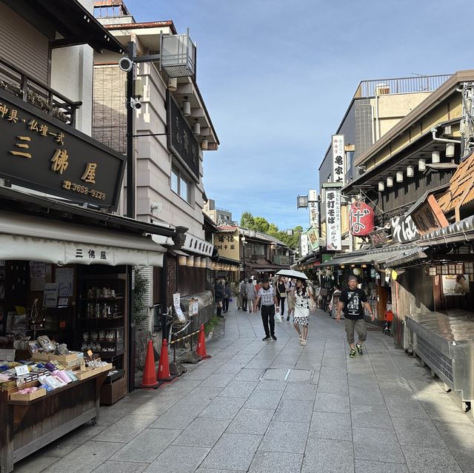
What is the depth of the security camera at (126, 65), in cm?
854.7
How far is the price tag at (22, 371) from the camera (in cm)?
548.0
